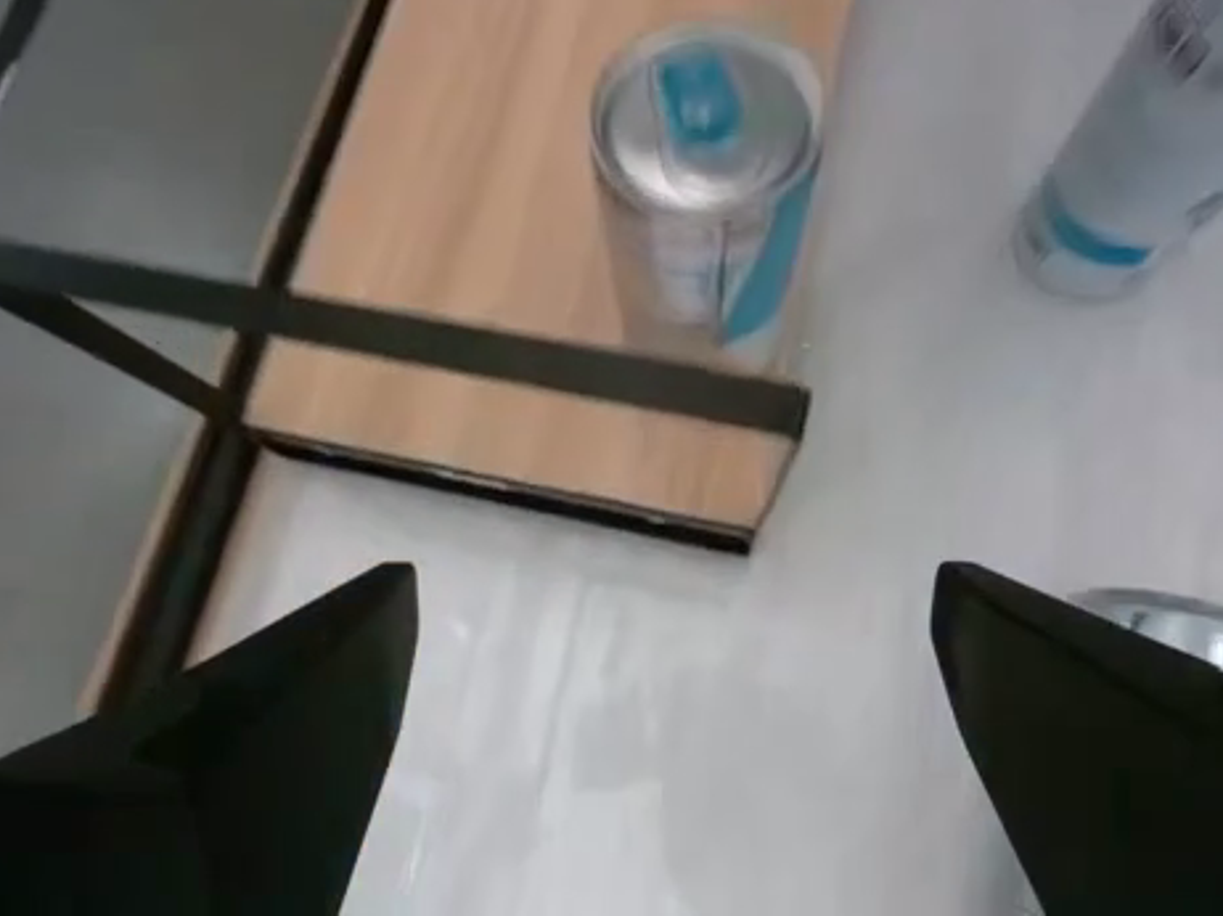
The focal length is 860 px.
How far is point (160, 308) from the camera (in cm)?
18.4
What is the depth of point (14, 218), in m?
1.469
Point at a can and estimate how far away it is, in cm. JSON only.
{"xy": [705, 99], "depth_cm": 18.8}
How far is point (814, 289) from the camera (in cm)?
36.0
